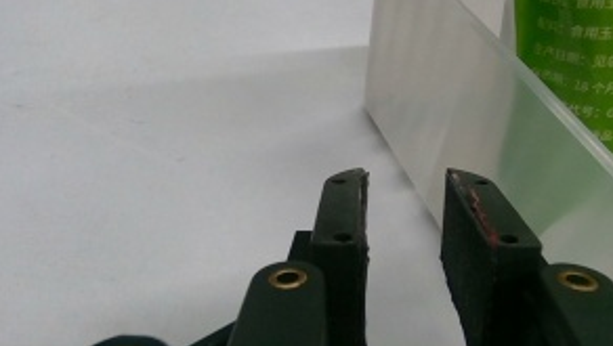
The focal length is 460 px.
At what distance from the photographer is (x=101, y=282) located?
168mm

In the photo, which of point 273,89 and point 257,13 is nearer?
point 273,89

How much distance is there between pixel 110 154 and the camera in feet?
0.69

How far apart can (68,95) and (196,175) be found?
0.08m

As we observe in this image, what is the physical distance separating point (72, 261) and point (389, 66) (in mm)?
149

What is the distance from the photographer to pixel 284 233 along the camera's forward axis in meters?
0.19

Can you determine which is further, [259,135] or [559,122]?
[259,135]

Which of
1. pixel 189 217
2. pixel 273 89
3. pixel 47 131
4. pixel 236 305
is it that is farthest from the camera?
pixel 273 89

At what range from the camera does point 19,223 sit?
18.2cm

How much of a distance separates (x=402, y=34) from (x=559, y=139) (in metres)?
0.10

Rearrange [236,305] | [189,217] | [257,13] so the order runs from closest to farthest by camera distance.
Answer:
[236,305] < [189,217] < [257,13]

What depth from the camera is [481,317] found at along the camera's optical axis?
7.4 centimetres

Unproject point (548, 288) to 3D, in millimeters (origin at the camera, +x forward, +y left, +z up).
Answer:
(61, -35, -17)

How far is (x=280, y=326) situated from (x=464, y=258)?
0.04m

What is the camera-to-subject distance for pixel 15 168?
200 mm

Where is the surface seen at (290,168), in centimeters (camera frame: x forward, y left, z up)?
(21.1, 0.7, 0.2)

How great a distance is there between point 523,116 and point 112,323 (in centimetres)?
14.5

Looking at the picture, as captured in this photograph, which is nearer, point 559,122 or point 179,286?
point 559,122

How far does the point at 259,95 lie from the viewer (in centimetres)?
24.5

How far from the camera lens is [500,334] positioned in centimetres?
7.2

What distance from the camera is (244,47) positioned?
0.902ft

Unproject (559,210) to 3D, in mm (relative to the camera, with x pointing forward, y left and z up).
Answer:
(105, -62, -9)

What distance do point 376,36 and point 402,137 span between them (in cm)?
4.7
